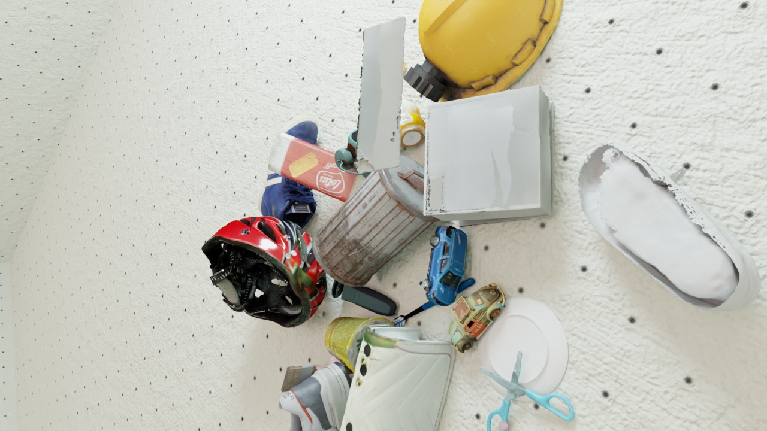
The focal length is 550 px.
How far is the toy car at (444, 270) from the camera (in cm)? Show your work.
Edge pixels: (452, 226), (438, 305)
Real span across the line of sight ≈ 11.7 cm
Span in pixels = √((452 − 438)² + (305 − 226)²) = 80 px
Distance = focal length × real span ÷ span in pixels = 550 × 11.7 ÷ 80 = 80.4 cm
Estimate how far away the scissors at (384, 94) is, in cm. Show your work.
Edge pixels: (384, 56), (380, 130)
Real span across the line of sight ≈ 13.3 cm
Span in pixels = √((384 − 380)² + (130 − 56)²) = 74 px
Distance = focal length × real span ÷ span in pixels = 550 × 13.3 ÷ 74 = 98.9 cm
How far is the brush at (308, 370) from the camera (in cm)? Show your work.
Edge pixels: (283, 380), (351, 372)
Real span across the line of sight ≈ 11.2 cm
Span in pixels = √((351 − 283)² + (380 − 372)²) = 68 px
Distance = focal length × real span ÷ span in pixels = 550 × 11.2 ÷ 68 = 90.6 cm
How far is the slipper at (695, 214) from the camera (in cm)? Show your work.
Edge pixels: (586, 160), (745, 306)
Real span across the line of sight ≈ 23.5 cm
Span in pixels = √((745 − 586)² + (306 − 160)²) = 216 px
Distance = focal length × real span ÷ span in pixels = 550 × 23.5 ÷ 216 = 59.8 cm
